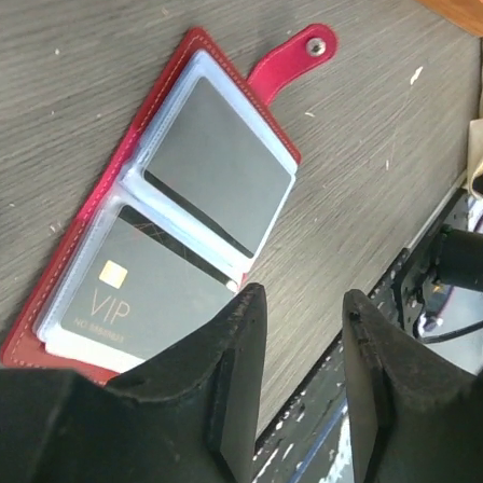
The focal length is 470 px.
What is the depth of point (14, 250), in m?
0.163
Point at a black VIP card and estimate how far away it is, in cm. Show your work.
Position in the image: (152, 292)
Edges: (119, 350), (181, 244)
Size in the image = √((181 - 119)² + (350 - 244)²) = 123 px
Real size ≈ 5.2 cm
Depth = focal length × real size / size in the image = 470 × 5.2 / 123 = 19.9 cm
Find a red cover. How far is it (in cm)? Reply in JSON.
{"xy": [288, 60], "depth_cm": 24.7}
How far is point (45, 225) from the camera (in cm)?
17.0
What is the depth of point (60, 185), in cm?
17.2
